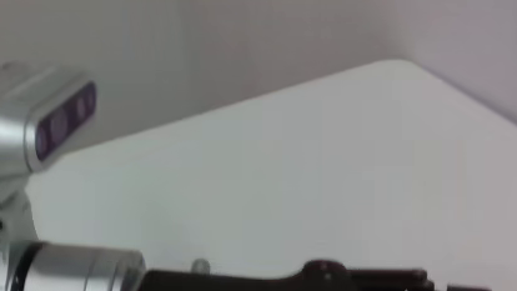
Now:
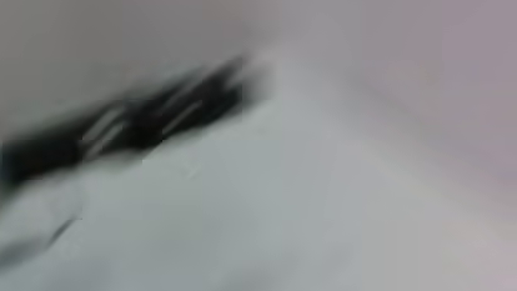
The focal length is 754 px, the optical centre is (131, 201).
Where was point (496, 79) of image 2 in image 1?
out of view
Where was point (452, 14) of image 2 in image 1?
out of view
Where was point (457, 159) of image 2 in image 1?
out of view
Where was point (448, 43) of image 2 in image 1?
out of view
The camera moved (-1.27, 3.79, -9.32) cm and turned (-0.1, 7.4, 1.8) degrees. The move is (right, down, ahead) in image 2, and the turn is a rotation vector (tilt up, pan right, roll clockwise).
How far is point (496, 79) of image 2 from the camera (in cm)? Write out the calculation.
Match in image 1: out of view, so can't triangulate
Estimated depth ≈ 57.3 cm
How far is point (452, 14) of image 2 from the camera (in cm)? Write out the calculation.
Match in image 1: out of view, so can't triangulate
Estimated depth ≈ 59.9 cm
